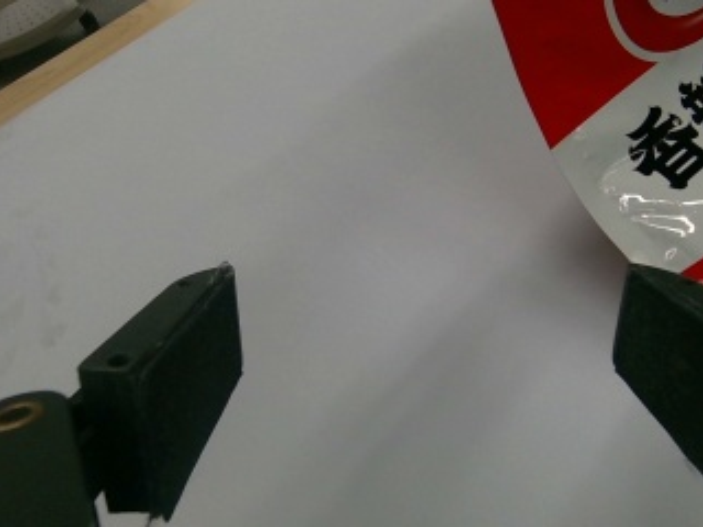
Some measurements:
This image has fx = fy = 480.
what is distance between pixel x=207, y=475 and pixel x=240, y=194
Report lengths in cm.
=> around 13.4 cm
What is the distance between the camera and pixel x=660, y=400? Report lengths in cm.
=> around 8.3 cm
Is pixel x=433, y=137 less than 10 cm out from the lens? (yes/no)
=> no
